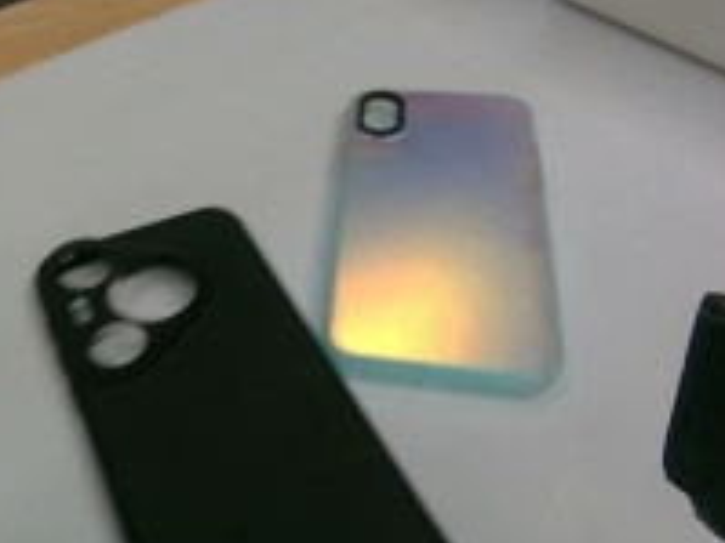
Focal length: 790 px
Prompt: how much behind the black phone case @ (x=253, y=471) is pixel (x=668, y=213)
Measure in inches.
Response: 4.2

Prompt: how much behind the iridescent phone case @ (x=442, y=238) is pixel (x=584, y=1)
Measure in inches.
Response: 4.6

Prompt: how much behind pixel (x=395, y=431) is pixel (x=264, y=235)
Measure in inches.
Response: 2.0

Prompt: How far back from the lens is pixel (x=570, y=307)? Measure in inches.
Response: 11.1

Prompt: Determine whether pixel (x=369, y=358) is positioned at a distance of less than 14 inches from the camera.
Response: Yes

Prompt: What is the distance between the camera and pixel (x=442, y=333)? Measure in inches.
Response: 10.5

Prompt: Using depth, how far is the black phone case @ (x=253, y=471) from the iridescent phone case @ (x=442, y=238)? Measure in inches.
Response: 4.7

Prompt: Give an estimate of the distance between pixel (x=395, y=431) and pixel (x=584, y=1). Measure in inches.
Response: 10.4

